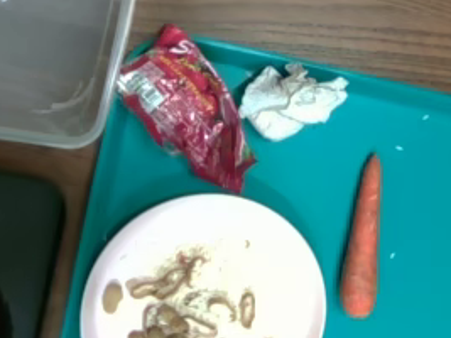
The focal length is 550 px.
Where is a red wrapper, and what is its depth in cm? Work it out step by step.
Pixel: (173, 92)
Edge pixels: (144, 54), (242, 175)
Span in pixels = √((242 − 144)² + (175 − 54)²) = 156 px
Physical span ≈ 11.7 cm
Depth = focal length × physical span ÷ span in pixels = 550 × 11.7 ÷ 156 = 41.2 cm
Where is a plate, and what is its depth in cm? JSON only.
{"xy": [218, 227], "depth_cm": 42.8}
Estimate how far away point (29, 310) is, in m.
0.402
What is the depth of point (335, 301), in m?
0.457
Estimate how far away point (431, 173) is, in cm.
47.5
